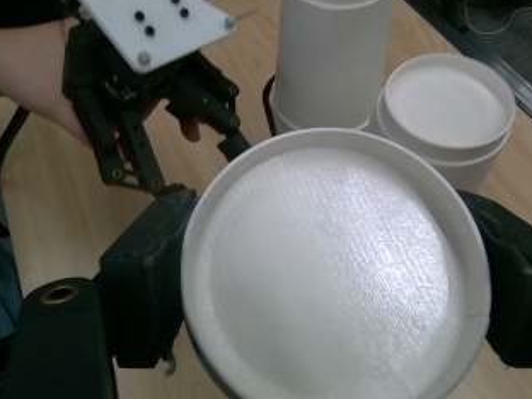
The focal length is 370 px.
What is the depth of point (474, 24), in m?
1.540
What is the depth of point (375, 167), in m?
0.087
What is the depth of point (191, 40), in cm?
18.4
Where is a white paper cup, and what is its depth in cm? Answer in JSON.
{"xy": [333, 19], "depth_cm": 21.6}
